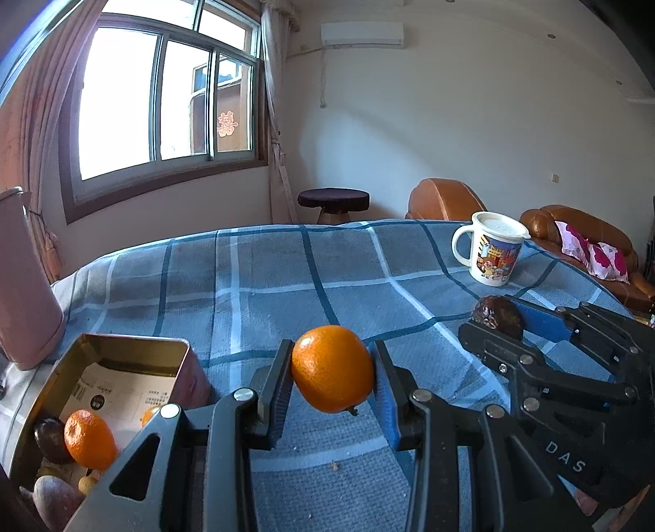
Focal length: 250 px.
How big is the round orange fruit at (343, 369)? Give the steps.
Physical size ~ 3.4 cm
Edge pixels: (291, 369), (373, 369)
Size in the image = 373 - 291 = 82 px
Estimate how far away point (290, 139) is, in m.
2.29
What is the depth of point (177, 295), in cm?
28.2
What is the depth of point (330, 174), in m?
2.39
